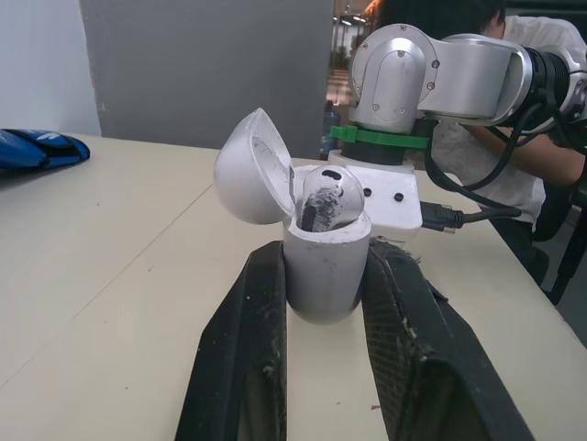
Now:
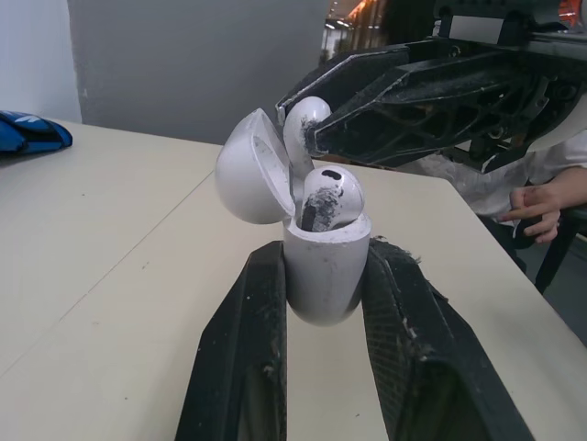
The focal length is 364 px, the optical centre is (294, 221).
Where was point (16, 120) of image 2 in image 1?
[37, 138]
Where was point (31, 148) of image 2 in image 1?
[52, 163]
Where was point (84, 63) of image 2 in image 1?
[101, 79]
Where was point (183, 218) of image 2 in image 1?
[189, 224]
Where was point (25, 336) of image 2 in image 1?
[38, 339]
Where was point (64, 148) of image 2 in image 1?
[82, 161]
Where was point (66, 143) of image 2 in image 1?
[84, 157]
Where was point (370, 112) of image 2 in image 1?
moved
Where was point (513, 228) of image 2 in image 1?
[531, 223]
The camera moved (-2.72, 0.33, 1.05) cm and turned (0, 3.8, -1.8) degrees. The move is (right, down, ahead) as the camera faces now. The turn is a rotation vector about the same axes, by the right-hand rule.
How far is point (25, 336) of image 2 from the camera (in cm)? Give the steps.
In image 1: (38, 339)
Lens distortion: small
Corrected for the turn = (38, 339) rotated by (0, -3.8, 1.8) degrees = (-4, 336)
Shift in x = -4 − 25 = -29 px
Pixels from centre = -4 − 294 = -298 px
Depth = (focal length × move right − pixels from centre × move ahead) / shift = (364 × (-2.72) − (-298) × 1.05) / (-29) = (-990.08 − (-312.9)) / (-29) = -677.18 / (-29) = 23.4 cm
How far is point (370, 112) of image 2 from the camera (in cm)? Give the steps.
In image 1: it moved, so can't triangulate
Estimated depth ≈ 9.0 cm
